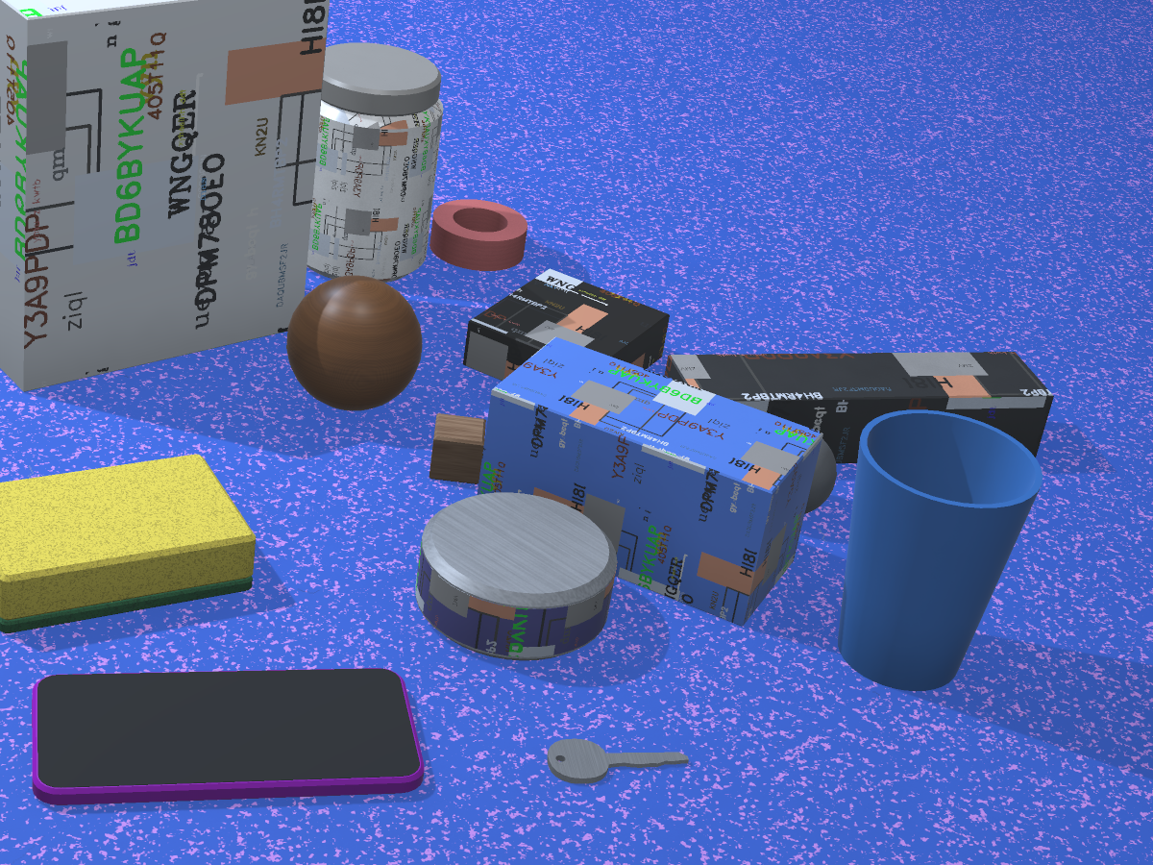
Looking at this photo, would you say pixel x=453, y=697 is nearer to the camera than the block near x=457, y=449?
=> yep
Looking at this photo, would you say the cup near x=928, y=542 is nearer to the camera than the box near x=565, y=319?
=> yep
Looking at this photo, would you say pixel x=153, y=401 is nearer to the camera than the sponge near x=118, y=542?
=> nope
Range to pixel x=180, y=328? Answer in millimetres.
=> about 1065 millimeters
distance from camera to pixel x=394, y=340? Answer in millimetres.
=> about 1018 millimeters
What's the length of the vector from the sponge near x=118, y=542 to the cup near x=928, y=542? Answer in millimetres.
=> about 335 millimeters
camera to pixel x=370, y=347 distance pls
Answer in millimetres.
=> about 1012 millimeters
